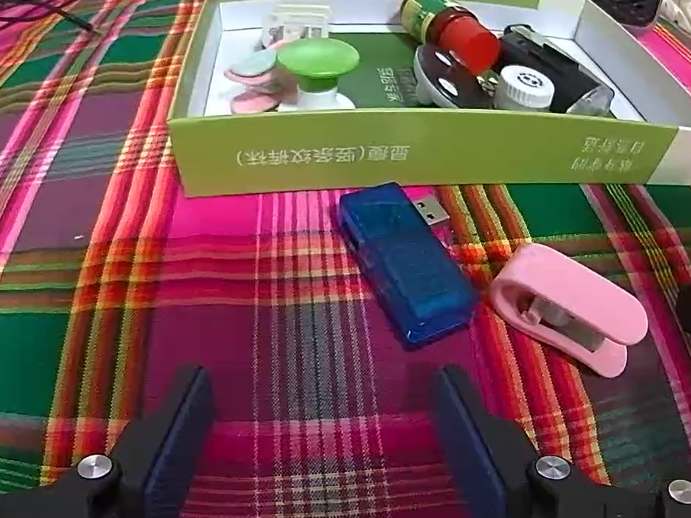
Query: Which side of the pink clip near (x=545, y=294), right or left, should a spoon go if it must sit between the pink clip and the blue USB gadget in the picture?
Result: Left.
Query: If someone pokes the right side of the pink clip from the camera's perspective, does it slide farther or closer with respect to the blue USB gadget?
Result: Closer.
